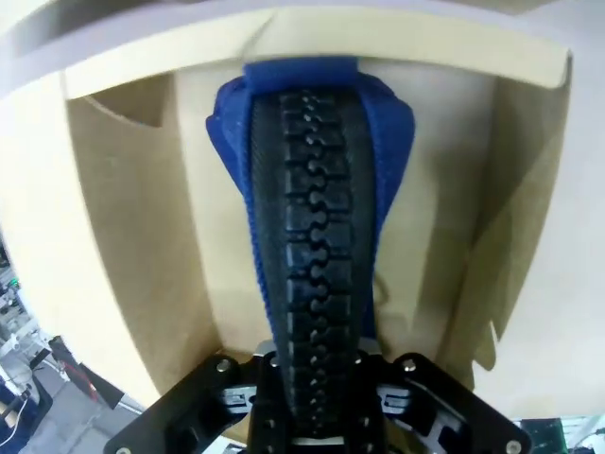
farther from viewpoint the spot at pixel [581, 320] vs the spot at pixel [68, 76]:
the spot at pixel [581, 320]
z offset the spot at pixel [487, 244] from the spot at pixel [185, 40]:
0.06 meters
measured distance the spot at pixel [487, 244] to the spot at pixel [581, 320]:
0.13 meters
